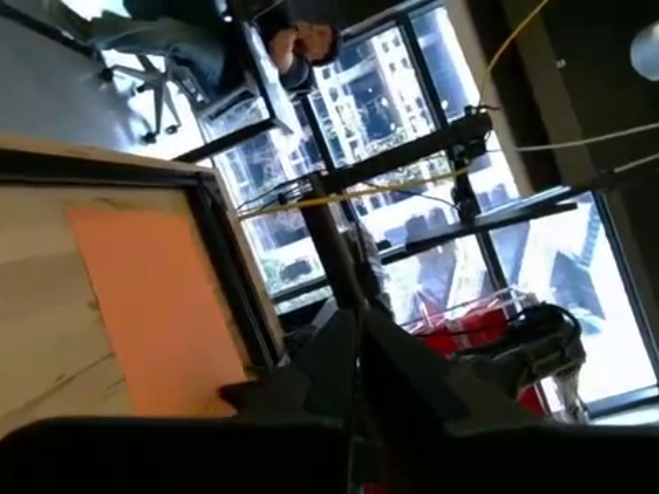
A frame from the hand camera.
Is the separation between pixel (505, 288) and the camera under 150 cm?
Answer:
no
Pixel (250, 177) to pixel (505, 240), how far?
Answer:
roughly 1813 mm
